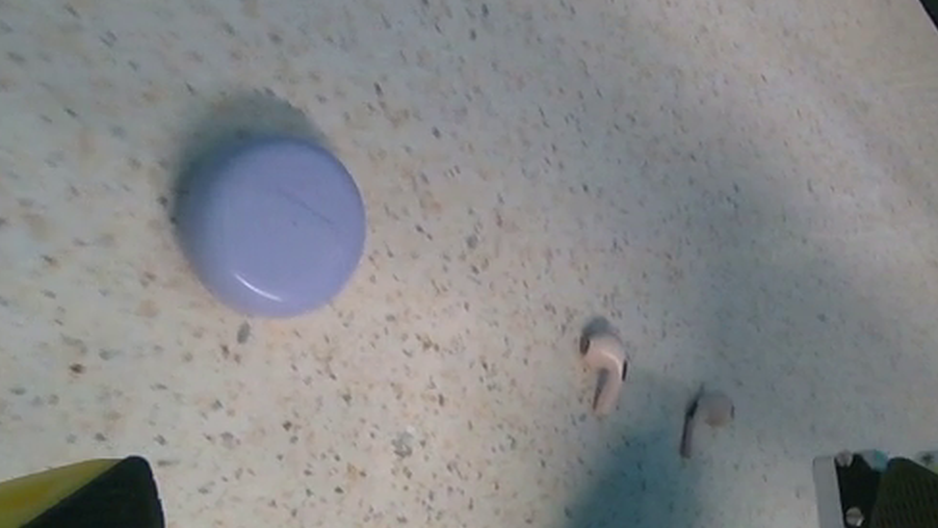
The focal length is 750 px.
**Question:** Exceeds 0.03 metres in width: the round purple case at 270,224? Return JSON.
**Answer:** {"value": true}

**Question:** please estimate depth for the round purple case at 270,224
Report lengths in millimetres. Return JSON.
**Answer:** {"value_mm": 191}

